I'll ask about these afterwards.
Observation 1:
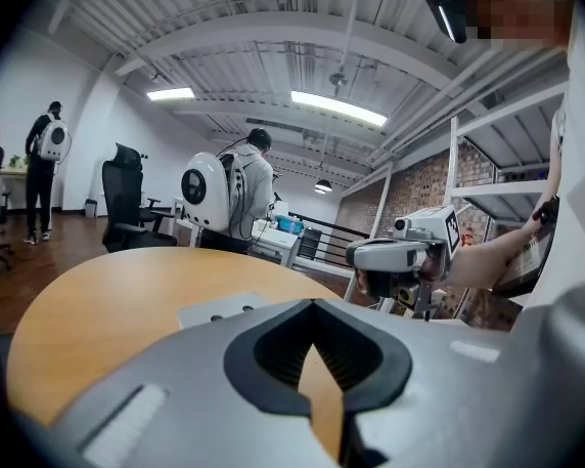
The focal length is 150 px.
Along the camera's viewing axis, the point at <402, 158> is two hundred sixty-five centimetres out.
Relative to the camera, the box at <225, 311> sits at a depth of thirty-six centimetres.
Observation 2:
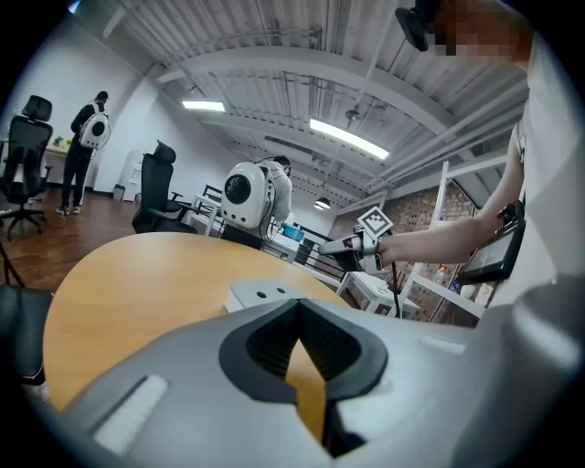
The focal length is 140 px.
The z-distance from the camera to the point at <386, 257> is twenty-eight centimetres.
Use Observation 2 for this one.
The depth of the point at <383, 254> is twenty-eight centimetres.
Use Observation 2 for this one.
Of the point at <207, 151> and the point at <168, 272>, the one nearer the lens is the point at <168, 272>.
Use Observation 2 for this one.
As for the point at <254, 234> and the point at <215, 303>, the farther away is the point at <254, 234>.
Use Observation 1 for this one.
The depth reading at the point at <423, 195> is one hundred eighty-two centimetres.
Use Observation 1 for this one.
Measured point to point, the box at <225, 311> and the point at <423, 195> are two hundred seventy-one centimetres apart.
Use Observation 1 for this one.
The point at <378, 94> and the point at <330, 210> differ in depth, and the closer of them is the point at <378, 94>.
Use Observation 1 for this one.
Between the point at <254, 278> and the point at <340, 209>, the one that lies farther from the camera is the point at <340, 209>.
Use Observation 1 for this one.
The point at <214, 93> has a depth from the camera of two hundred seventy-three centimetres.
